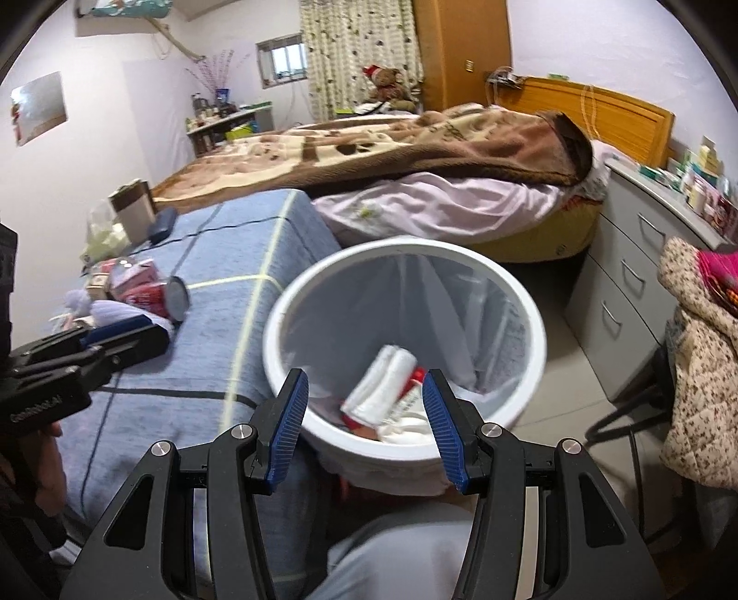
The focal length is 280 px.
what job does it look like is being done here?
putting rubbish in a bin
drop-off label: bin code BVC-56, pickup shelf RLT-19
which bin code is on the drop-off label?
the bin code is BVC-56.
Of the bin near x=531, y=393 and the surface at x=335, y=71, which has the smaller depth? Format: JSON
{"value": "bin near x=531, y=393"}
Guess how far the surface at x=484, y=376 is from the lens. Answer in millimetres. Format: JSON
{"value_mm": 315}
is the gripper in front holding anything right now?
no, its jaws are open and there's nothing between them.
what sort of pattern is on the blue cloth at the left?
crossing pale yellow and dark lines
